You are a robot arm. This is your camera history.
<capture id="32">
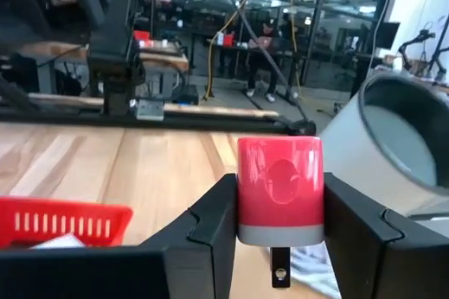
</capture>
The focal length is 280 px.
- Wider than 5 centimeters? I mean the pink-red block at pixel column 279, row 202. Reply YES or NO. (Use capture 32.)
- NO
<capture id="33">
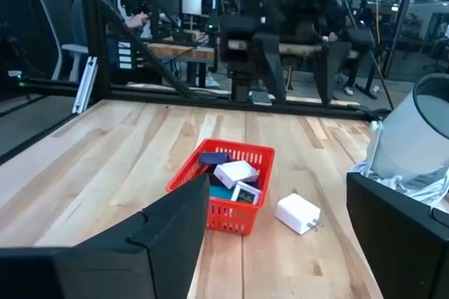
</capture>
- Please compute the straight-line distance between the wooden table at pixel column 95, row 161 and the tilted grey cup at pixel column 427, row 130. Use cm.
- 48.6 centimeters
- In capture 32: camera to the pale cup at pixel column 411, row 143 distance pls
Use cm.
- 25.5 centimeters
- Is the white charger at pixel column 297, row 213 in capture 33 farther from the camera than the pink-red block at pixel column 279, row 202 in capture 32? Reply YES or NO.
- YES
